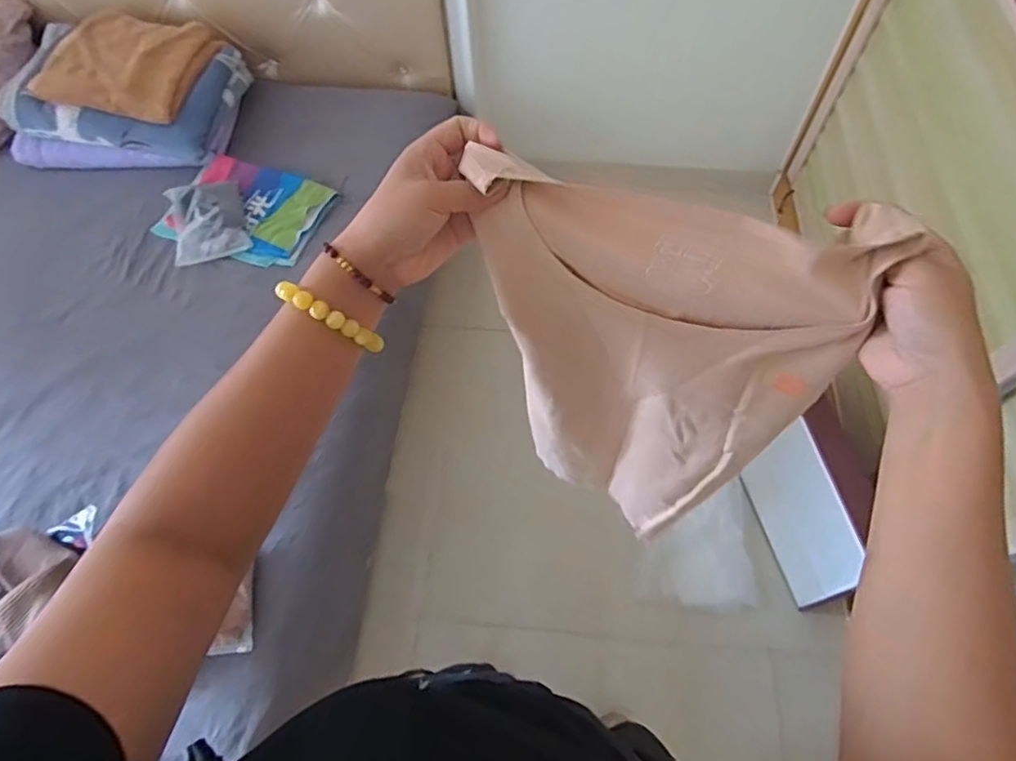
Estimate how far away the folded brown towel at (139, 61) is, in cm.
152.0
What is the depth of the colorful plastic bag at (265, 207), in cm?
148.4
